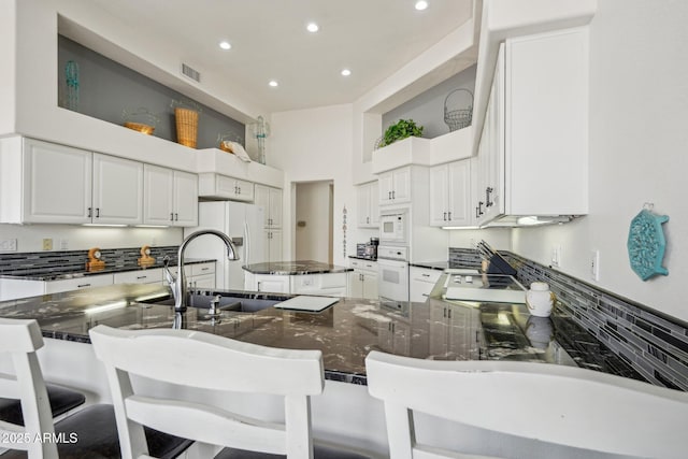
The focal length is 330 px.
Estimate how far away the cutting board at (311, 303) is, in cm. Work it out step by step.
Edges: (274, 306), (339, 298)
Physical size ≈ 32.5 cm
Size in the image = √((339 − 274)² + (306 − 298)²) = 65 px
Distance = focal length × physical size ÷ size in the image = 330 × 32.5 ÷ 65 = 165.0 cm
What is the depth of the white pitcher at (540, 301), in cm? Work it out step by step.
Edges: (540, 281), (540, 317)
Physical size ≈ 15.2 cm
Size in the image = 317 − 281 = 36 px
Distance = focal length × physical size ÷ size in the image = 330 × 15.2 ÷ 36 = 139.3 cm
